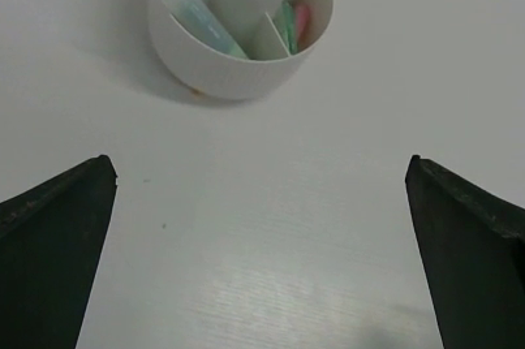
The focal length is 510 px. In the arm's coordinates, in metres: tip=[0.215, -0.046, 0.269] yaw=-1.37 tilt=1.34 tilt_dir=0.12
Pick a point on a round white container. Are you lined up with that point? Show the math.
Round white container: pixel (218, 74)
Where the gripper would land if it went straight down: (154, 286)
Offset right in the picture ≈ 0.027 m
Offset up in the picture ≈ 0.153 m
Picture right, in the arm's axes = (cos(yaw), sin(yaw)) = (cos(-1.37), sin(-1.37)) = (0.199, -0.980)
Picture up, in the arm's axes = (-sin(yaw), cos(yaw)) = (0.980, 0.199)
Move = offset right × picture right + offset up × picture up = 0.027 × (0.199, -0.980) + 0.153 × (0.980, 0.199) = (0.155, 0.004) m
New position = tip + move = (0.215, -0.046) + (0.155, 0.004) = (0.370, -0.042) m
Distance to move = √(0.155² + 0.004²) = 0.155 m
Lined up (within 0.02 m)? 0.155 ≥ 0.02, so no
